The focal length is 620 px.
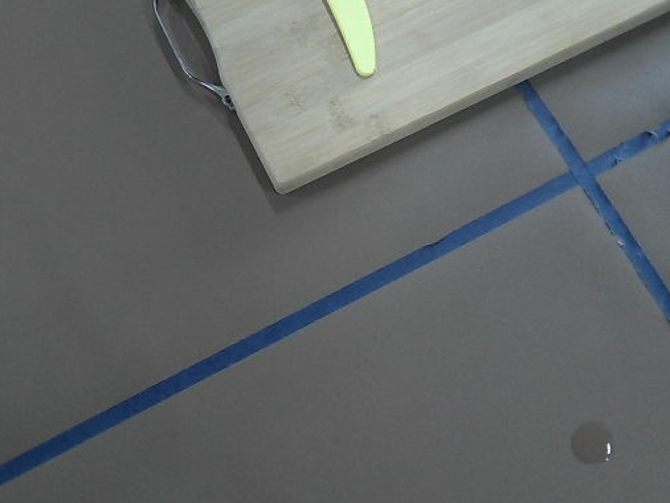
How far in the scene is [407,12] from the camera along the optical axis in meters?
0.369

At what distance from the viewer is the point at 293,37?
0.365 meters

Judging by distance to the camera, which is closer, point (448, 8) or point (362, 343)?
point (362, 343)

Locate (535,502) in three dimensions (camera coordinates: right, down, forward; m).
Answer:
(0.106, 0.132, 0.331)

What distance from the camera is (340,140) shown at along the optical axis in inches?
13.86

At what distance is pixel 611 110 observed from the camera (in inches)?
14.89

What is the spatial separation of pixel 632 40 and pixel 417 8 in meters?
0.137

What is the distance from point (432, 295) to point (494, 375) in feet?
0.179

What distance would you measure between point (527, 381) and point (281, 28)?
0.248 m

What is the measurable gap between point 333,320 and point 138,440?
0.410ft

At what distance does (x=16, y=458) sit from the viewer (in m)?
0.331

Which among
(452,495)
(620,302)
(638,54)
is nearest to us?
(452,495)

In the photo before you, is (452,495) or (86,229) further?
(86,229)

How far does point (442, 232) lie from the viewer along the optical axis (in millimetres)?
361

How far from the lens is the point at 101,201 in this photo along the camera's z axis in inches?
14.24

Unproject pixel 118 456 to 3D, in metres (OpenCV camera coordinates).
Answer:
(-0.118, 0.112, 0.332)

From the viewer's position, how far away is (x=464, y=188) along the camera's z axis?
36.6 cm

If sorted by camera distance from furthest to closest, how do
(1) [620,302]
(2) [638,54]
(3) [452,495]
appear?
(2) [638,54] → (1) [620,302] → (3) [452,495]

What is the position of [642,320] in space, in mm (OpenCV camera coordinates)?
(172, 39, 352)

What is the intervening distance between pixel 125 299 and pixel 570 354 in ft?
0.827

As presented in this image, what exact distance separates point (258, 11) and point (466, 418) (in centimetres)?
26.5

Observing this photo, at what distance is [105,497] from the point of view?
0.328 meters

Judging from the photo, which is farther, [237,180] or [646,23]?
[646,23]
